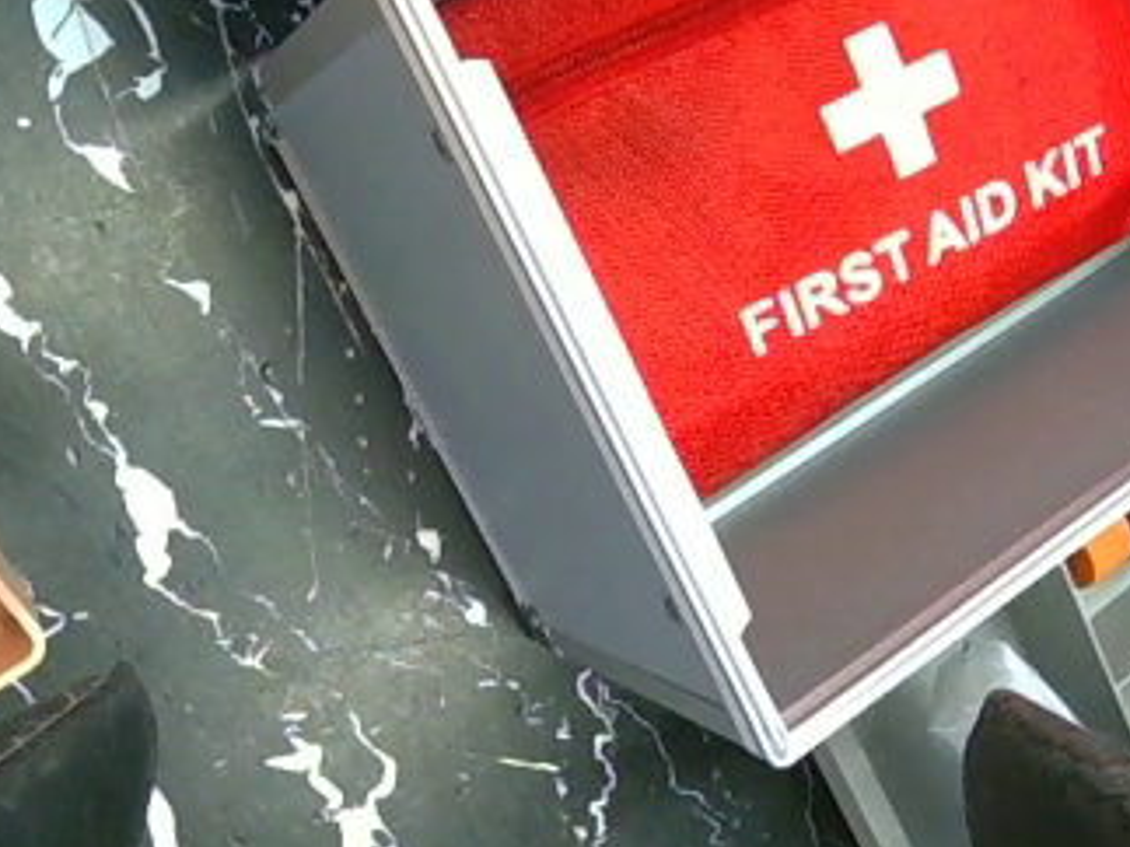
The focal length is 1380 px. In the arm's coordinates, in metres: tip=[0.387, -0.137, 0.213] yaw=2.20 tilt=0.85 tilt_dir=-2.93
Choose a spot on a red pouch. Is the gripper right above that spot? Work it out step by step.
Red pouch: pixel (844, 103)
Going straight down, the gripper lands at: (216, 528)
Error right in the image ≈ 0.146 m
Error up in the image ≈ 0.103 m
Image right, in the arm's axes = (cos(yaw), sin(yaw)) = (cos(2.20), sin(2.20)) = (-0.589, 0.808)
Image up, in the arm's axes = (-sin(yaw), cos(yaw)) = (-0.808, -0.589)
Move = error right × image right + error up × image up = 0.146 × (-0.589, 0.808) + 0.103 × (-0.808, -0.589) = (-0.169, 0.057) m
Target = tip + move = (0.387, -0.137) + (-0.169, 0.057) = (0.218, -0.080) m
Distance to move = √((-0.169)² + 0.057²) = 0.178 m
Lined up (within 0.02 m)? 0.178 ≥ 0.02, so no
